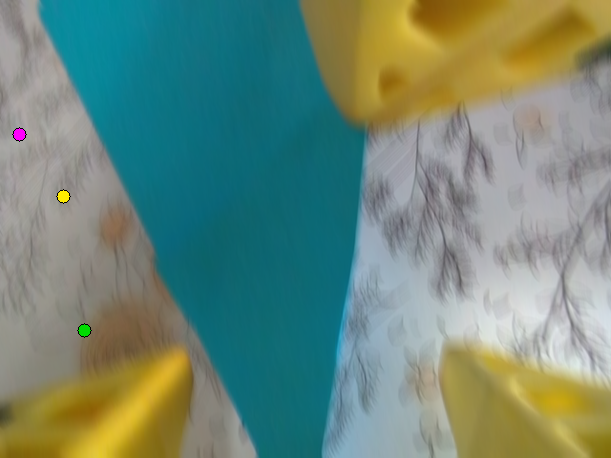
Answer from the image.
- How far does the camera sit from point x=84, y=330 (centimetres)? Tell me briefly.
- It's 15.0 centimeters away.
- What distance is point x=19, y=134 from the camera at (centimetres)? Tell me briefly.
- Depth: 18.5 centimeters.
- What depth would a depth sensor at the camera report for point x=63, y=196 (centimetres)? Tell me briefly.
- The camera is 17.0 centimeters from point x=63, y=196.
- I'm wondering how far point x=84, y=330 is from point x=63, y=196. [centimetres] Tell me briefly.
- ~6.4 centimeters
